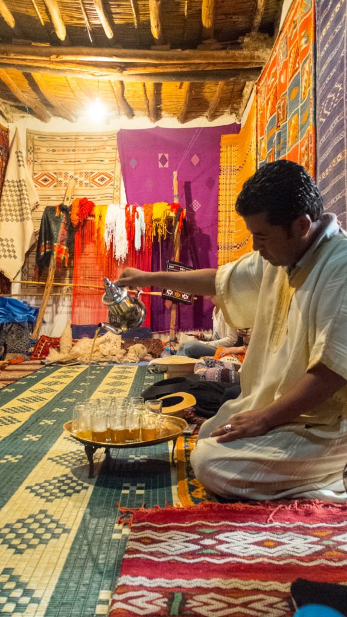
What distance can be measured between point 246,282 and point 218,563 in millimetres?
1072

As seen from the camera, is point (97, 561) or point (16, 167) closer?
point (97, 561)

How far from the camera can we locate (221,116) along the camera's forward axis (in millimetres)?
6887

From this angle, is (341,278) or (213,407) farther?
(213,407)

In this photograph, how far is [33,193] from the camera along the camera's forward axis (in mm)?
6742

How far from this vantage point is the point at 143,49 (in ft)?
16.8

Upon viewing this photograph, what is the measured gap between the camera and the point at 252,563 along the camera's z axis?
4.18 ft

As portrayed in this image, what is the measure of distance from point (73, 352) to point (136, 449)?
3295 millimetres

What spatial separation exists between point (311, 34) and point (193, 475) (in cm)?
258

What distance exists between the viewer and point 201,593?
1.14m

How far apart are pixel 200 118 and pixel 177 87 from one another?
1.11m

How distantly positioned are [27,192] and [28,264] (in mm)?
1026

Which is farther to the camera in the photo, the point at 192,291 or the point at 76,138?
the point at 76,138

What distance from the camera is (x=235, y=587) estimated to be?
1.17 m

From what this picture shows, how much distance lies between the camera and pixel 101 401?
2137mm

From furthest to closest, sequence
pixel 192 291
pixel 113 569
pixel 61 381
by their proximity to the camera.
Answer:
pixel 61 381 > pixel 192 291 > pixel 113 569

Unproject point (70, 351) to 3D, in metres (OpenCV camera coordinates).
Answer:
(-1.24, 0.52, 5.72)

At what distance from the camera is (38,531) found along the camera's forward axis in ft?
5.00

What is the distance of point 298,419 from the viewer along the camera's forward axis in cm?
170

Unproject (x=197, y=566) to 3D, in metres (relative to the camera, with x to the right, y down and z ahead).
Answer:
(0.06, 0.69, 1.26)

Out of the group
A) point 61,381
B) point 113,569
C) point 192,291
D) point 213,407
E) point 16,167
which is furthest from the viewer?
point 16,167

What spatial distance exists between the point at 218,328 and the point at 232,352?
839 mm

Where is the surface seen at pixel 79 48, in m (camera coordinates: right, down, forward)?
(-0.98, -2.74, 4.97)
